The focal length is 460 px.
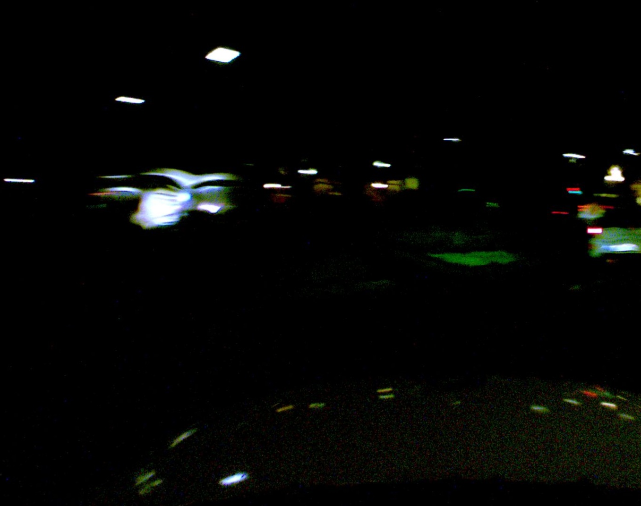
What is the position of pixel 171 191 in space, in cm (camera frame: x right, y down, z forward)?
(-648, -287, 2318)

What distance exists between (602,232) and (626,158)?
102 feet

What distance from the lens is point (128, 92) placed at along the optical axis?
10.4 meters

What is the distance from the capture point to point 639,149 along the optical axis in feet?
106

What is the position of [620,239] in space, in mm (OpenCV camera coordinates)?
(6901, -230, 9390)

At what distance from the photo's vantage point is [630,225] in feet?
30.3

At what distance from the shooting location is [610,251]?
9.56 meters

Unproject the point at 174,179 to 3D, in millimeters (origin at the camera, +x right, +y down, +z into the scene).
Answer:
(-6405, -3421, 23265)

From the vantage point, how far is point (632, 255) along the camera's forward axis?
9183 millimetres

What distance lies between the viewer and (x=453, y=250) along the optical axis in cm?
1193

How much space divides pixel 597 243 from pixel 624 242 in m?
0.64

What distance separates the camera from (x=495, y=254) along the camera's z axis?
1016 centimetres

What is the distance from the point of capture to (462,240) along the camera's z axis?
40.0ft

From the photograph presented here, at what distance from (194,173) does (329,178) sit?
39.3m

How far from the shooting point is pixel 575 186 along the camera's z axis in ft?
116
